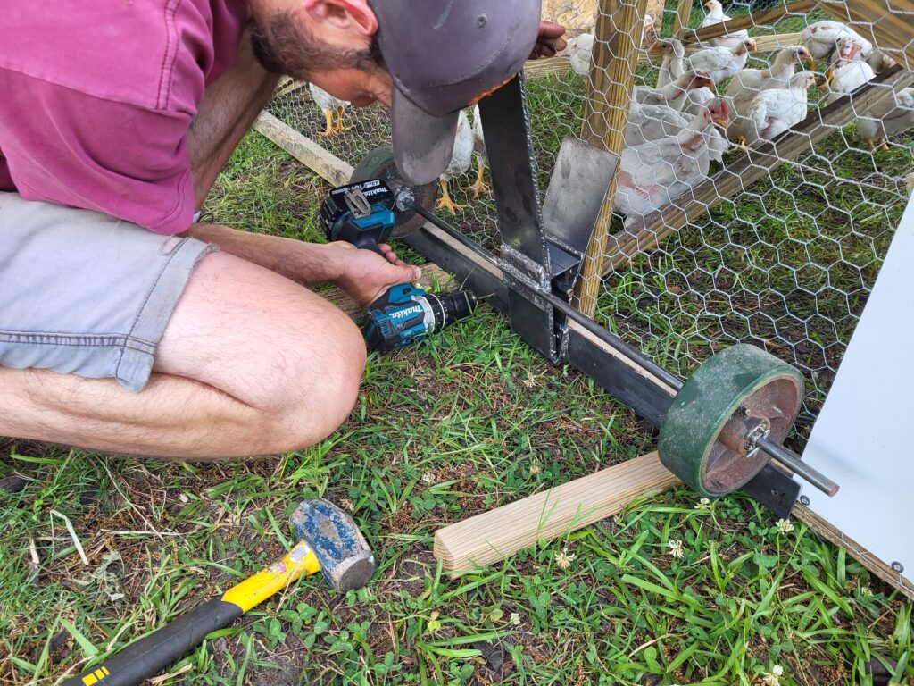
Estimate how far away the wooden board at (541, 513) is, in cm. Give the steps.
Endpoints: (435, 558), (668, 470)
Actual span ~ 28.1 cm
Apparent span = sqrt((668 - 435)**2 + (558 - 470)**2) = 249 px
Focal length ~ 690 px
Depth = focal length * actual span / apparent span = 690 * 28.1 / 249 = 77.9 cm
